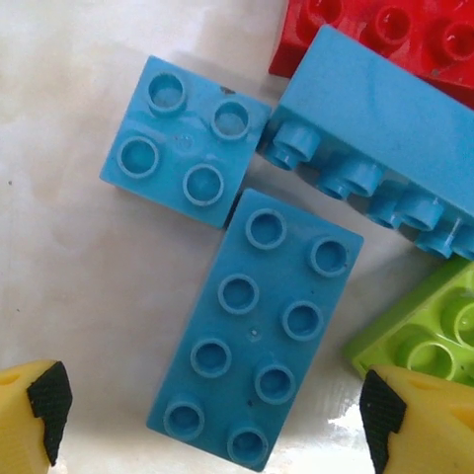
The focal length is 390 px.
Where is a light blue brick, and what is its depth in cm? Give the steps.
Position in the image: (439, 172)
Edge pixels: (378, 222), (450, 98)
Size in the image = sqrt((450 - 378)^2 + (222 - 98)^2) = 143 px
Physical size ≈ 3.2 cm
Depth = focal length * physical size / size in the image = 390 * 3.2 / 143 = 8.7 cm
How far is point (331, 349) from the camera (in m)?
0.112
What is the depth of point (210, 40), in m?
0.109
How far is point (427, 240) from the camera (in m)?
0.099
